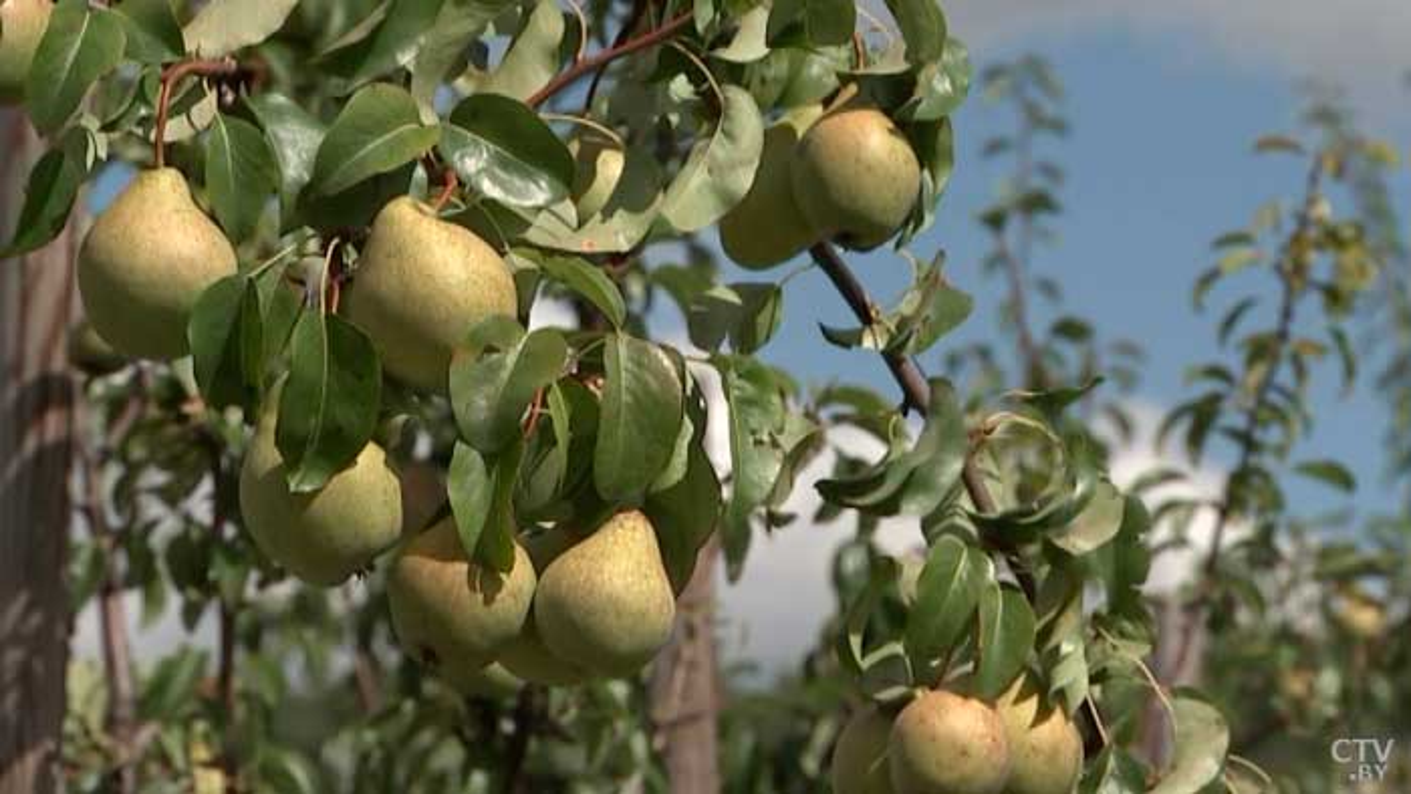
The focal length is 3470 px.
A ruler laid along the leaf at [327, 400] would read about 7 cm.
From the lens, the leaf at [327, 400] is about 143 cm away.
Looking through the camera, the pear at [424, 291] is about 143 cm away.
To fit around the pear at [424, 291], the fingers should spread 7 cm.
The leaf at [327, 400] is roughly 4 cm across.
